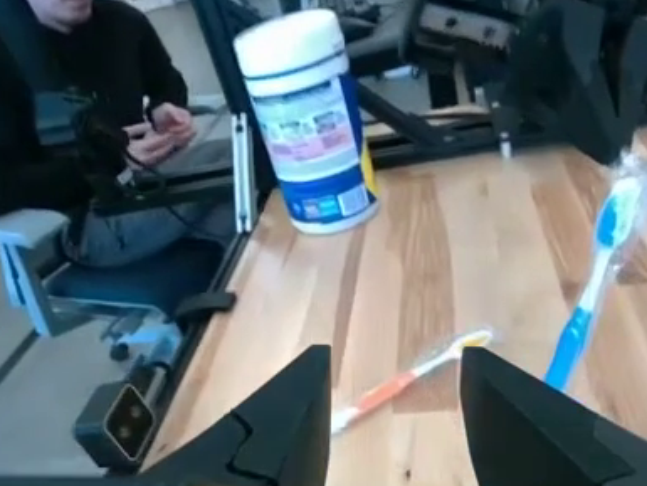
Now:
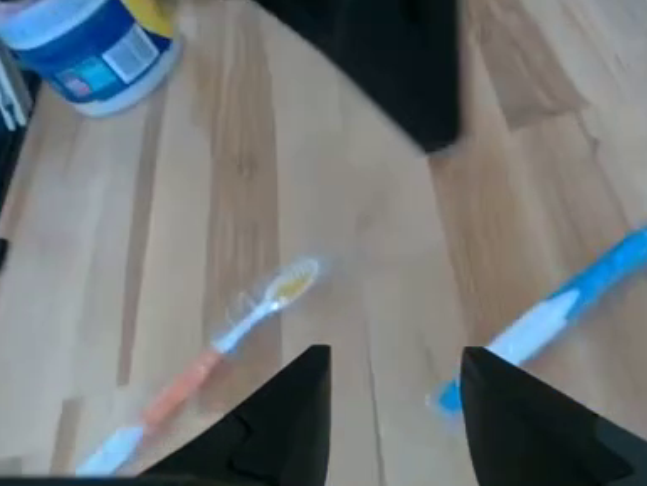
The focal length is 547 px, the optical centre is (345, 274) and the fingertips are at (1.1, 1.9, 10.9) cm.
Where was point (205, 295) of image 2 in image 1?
[399, 343]
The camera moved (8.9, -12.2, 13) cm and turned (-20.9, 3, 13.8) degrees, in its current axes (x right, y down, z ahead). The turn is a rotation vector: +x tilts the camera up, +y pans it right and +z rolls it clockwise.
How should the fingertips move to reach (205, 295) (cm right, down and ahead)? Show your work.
Match in image 1: (399, 343)
Lens distortion: small
Without the rotation = (399, 343) rotated by (20.9, -3, -13.8) degrees = (362, 131)
Parallax in y = 131 - 295 = -164 px
Pixels from centre = 131 - 274 = -143 px
Depth = (focal length * move down - pixels from centre * move ahead) / parallax = (547 * (-12.2) - (-143) * 13) / (-164) = (-6673.4 - (-1859)) / (-164) = -4814.4 / (-164) = 29.4 cm
Right of the camera = (x - centre x) * depth / focal length = (205 - 345) * 29.4 / 547 = -7.5 cm
Down from the camera = (y - centre y) * depth / focal length = (295 - 274) * 29.4 / 547 = 1.1 cm
From the fingertips = (right, down, depth) - fingertips = (-7.5, 1.1, 29.4) - (1.1, 1.9, 10.9) = (-8.6, -0.8, 18.5) cm
Between the fingers? no
